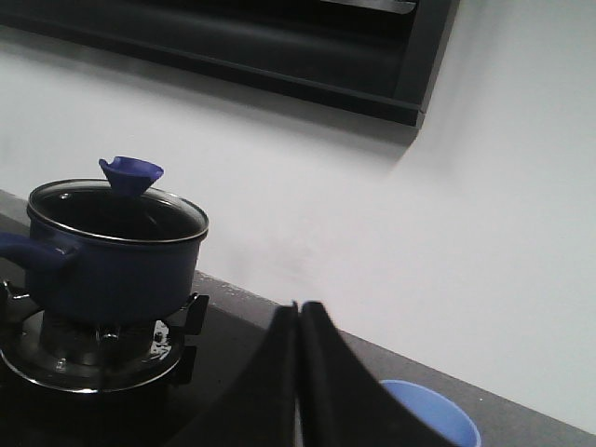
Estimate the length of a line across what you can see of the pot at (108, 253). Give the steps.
Physical size ≈ 17.8 cm
Opposite edges: (37, 187), (180, 308)
Size in the image = √((180 − 37)² + (308 − 187)²) = 187 px
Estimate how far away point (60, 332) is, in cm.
42.3
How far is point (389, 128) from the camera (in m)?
0.616
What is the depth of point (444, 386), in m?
0.575
